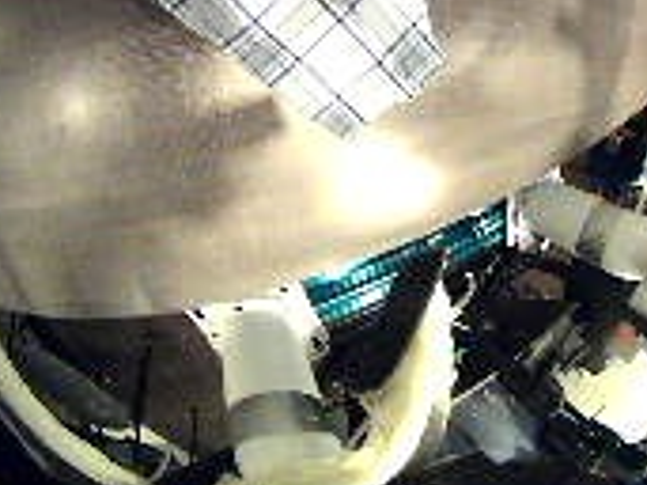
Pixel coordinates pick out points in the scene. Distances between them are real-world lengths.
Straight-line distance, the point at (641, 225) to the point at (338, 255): 36.5 cm.
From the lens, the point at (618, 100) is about 23.5 cm away.
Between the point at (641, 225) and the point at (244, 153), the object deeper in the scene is the point at (641, 225).
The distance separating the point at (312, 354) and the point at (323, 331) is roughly 5.3 cm.
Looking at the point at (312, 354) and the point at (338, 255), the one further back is the point at (312, 354).
